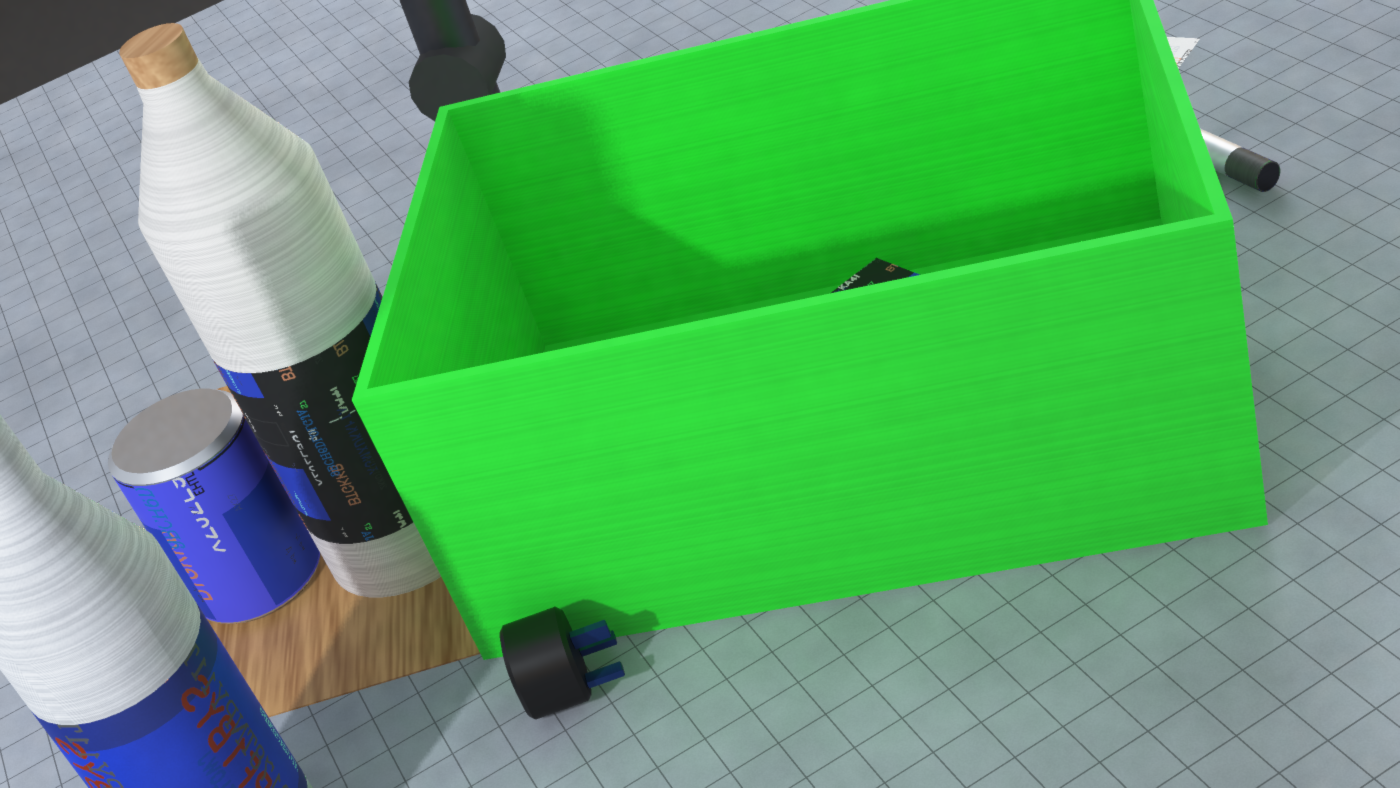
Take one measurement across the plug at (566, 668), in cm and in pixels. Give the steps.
Actual size ≈ 4.5 cm
Opposite edges: (546, 610), (578, 703)
Size in the image = sqrt((578 - 546)^2 + (703 - 610)^2) = 98 px
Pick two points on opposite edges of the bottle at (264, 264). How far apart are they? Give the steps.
Actual size ≈ 31.6 cm
Opposite edges: (147, 30), (424, 585)
Size in the image = sqrt((424 - 147)^2 + (585 - 30)^2) = 620 px
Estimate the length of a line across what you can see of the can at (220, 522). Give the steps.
Actual size ≈ 12.7 cm
Opposite edges: (154, 403), (271, 613)
Size in the image = sqrt((271 - 154)^2 + (613 - 403)^2) = 240 px
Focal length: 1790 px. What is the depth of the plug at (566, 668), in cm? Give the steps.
Distance from the camera = focal length * actual size / size in the image = 1790 * 4.5 / 98 = 82.2 cm
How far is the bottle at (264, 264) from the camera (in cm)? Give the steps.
Distance from the camera = focal length * actual size / size in the image = 1790 * 31.6 / 620 = 91.2 cm
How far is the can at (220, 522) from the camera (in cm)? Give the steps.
Distance from the camera = focal length * actual size / size in the image = 1790 * 12.7 / 240 = 94.7 cm
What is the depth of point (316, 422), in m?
0.875
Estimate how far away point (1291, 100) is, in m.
1.077
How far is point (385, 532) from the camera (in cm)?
92.1
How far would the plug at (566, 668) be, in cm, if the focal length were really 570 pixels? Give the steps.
Distance from the camera = focal length * actual size / size in the image = 570 * 4.5 / 98 = 26.2 cm
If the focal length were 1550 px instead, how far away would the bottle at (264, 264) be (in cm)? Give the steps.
Distance from the camera = focal length * actual size / size in the image = 1550 * 31.6 / 620 = 79.0 cm
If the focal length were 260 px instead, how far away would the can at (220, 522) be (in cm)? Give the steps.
Distance from the camera = focal length * actual size / size in the image = 260 * 12.7 / 240 = 13.8 cm
